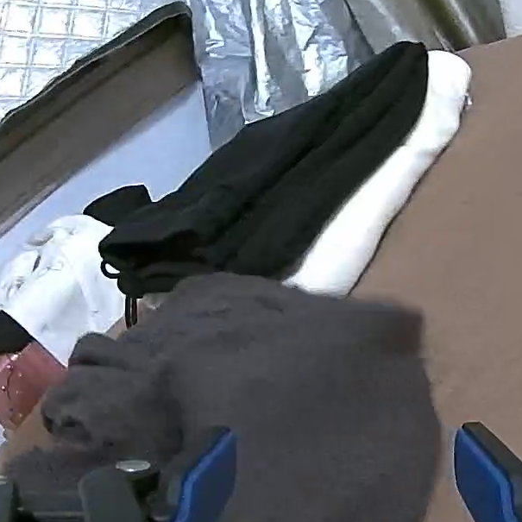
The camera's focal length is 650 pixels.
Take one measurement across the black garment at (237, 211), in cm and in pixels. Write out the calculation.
Actual span ≈ 32.0 cm
Endpoints: (114, 276), (417, 118)
Apparent span = √((417 − 114)² + (276 − 118)²) = 342 px
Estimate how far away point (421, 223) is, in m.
0.531
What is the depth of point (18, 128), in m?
0.957
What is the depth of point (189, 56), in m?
1.138
